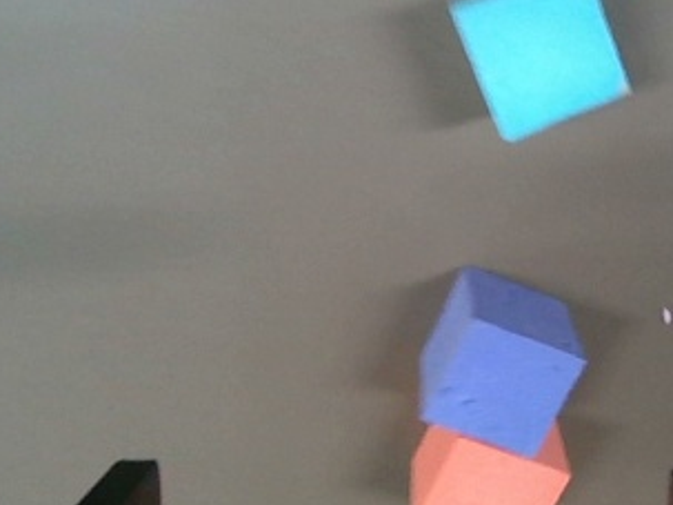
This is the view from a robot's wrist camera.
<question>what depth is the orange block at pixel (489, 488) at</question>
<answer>The picture puts the orange block at pixel (489, 488) at a depth of 435mm.</answer>
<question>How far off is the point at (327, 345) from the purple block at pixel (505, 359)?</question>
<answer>A straight line from the purple block at pixel (505, 359) to the point at (327, 345) would be 111mm long.</answer>
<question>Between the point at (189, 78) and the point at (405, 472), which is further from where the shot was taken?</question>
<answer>Of the point at (405, 472) and the point at (189, 78), the more remote from the camera is the point at (405, 472).</answer>
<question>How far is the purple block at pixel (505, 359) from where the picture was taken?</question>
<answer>Seen from the camera, the purple block at pixel (505, 359) lies at a depth of 406mm.</answer>
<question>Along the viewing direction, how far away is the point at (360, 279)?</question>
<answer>The point at (360, 279) has a depth from the camera of 463mm.</answer>
